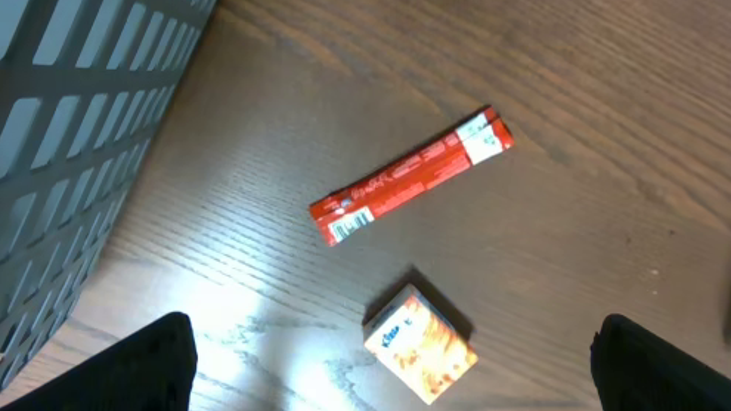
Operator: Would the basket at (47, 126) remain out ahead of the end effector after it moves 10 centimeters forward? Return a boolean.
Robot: False
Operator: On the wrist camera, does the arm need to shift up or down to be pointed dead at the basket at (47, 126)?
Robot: up
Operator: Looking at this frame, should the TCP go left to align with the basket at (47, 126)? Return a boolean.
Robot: True
